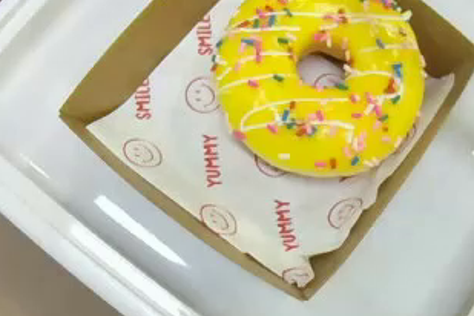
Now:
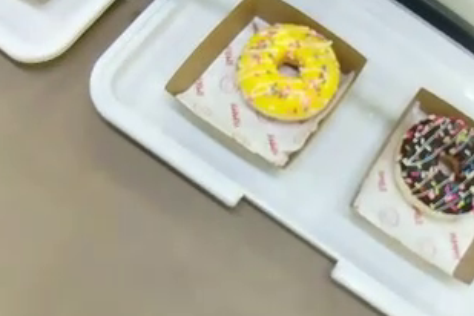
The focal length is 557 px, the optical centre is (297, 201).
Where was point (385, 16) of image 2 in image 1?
out of view
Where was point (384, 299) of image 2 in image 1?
out of view
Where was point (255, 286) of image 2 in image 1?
out of view
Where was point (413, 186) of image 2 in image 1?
out of view
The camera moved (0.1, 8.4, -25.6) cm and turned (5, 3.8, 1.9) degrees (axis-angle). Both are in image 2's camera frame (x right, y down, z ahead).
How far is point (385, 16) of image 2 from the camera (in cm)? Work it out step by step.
Match in image 1: out of view, so can't triangulate
Depth by eye ≈ 56.0 cm
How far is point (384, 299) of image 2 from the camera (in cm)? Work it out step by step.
Match in image 1: out of view, so can't triangulate
Depth by eye ≈ 46.6 cm
